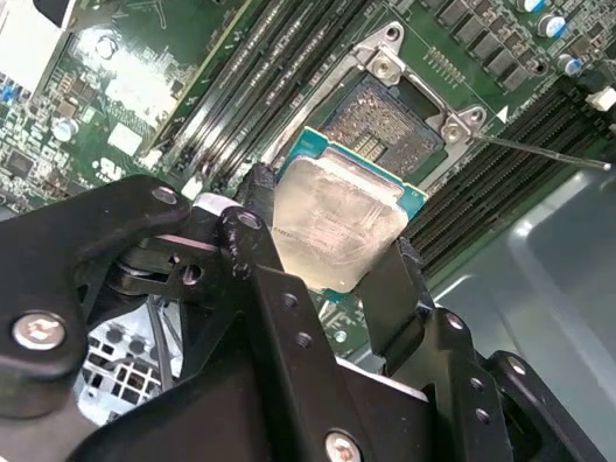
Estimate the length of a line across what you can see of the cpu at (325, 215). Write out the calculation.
Real span ~ 4.1 cm
Endpoints: (275, 186), (384, 250)
Apparent span = sqrt((384 - 275)**2 + (250 - 186)**2) = 126 px
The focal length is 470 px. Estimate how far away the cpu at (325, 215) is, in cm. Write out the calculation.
Depth = focal length * real span / apparent span = 470 * 4.1 / 126 = 15.3 cm
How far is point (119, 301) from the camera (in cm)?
9.7
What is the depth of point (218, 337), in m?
0.095
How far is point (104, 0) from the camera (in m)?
0.138
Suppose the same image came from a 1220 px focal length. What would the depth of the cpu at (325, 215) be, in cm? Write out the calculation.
Depth = focal length * real span / apparent span = 1220 * 4.1 / 126 = 39.7 cm
